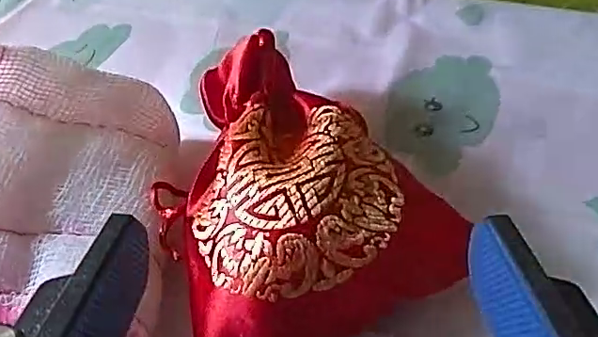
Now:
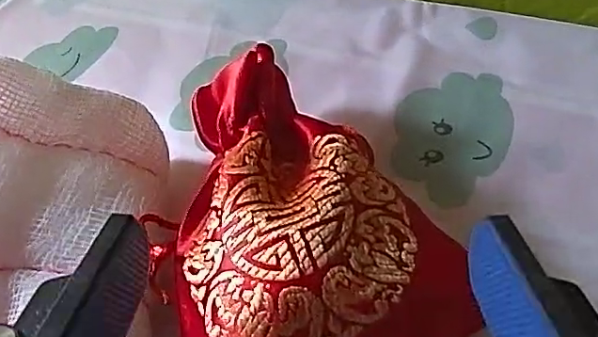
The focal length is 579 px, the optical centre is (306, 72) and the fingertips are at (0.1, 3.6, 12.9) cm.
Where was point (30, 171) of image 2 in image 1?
[51, 146]
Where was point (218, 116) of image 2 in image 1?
[223, 94]
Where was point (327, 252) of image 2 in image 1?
[320, 203]
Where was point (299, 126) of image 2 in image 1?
[298, 101]
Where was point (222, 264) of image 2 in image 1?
[227, 219]
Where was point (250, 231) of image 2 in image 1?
[252, 187]
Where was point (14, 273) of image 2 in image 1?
[36, 237]
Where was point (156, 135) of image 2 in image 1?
[167, 113]
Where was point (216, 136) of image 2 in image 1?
[222, 112]
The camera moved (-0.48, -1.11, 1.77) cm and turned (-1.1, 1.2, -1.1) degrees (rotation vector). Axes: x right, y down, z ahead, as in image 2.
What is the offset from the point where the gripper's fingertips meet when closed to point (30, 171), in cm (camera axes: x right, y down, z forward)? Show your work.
Same point in image 1: (51, 146)
Lens distortion: too large to triangulate
Depth ≈ 16.3 cm
Right of the camera ≈ -8.6 cm
Down from the camera ≈ 3.1 cm
From the fingertips = (right, down, depth) - fingertips = (-8.6, 3.1, 16.3) - (0.1, 3.6, 12.9) = (-8.7, -0.5, 3.4) cm
Would closing now pinch that exact spot? no
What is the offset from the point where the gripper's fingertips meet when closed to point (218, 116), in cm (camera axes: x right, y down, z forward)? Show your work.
Same point in image 1: (223, 94)
Lens distortion: small
With the camera's turn undone = (223, 94) rotated by (1.1, -1.2, 1.1) degrees = (210, 81)
Parallax in y = 81 - 116 = -35 px
Pixels from centre = 81 - 72 = 9 px
Depth = (focal length × move down - pixels from centre × move ahead) / parallax = (579 × (-1.11) - 9 × 1.77) / (-35) = (-642.69 - 15.93) / (-35) = -658.62 / (-35) = 18.8 cm
Right of the camera = (x - centre x) × depth / focal length = (218 - 306) × 18.8 / 579 = -2.9 cm
Down from the camera = (y - centre y) × depth / focal length = (116 - 72) × 18.8 / 579 = 1.4 cm
From the fingertips = (right, down, depth) - fingertips = (-2.9, 1.4, 18.8) - (0.1, 3.6, 12.9) = (-3.0, -2.2, 5.9) cm
Would closing now pinch that exact spot? no
